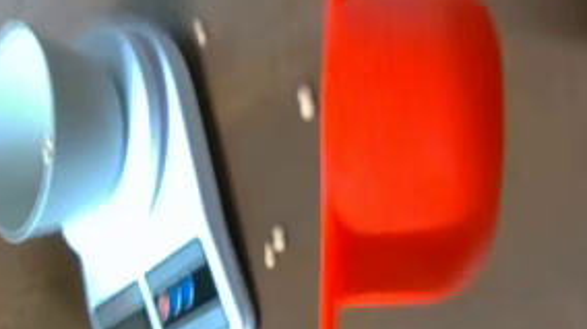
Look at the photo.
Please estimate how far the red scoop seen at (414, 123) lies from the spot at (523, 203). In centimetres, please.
15.2cm.
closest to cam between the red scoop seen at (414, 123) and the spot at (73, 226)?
The red scoop seen at (414, 123).
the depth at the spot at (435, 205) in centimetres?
9.8cm.
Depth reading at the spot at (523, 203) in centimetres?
23.6cm.
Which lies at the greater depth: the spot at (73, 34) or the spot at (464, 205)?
The spot at (73, 34).
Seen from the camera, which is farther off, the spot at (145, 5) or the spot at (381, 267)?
The spot at (145, 5).
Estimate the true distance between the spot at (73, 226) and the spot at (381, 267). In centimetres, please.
36.3cm.
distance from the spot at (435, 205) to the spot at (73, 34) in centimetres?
49.5cm.
